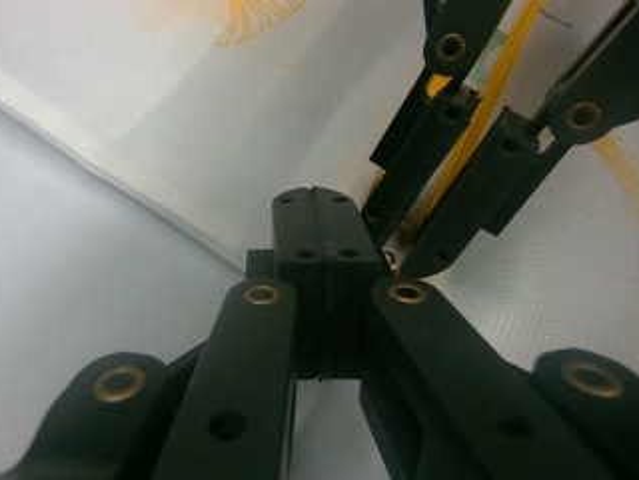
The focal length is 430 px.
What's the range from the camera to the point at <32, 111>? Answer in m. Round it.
Approx. 0.11 meters.
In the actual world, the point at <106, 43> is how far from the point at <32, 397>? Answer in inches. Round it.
Approx. 4 inches.
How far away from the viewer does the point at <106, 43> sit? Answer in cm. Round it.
Approx. 13 centimeters.
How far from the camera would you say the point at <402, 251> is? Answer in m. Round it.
Approx. 0.10 meters.
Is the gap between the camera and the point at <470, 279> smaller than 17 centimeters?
Yes.
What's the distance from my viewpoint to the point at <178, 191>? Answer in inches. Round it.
Approx. 4 inches.
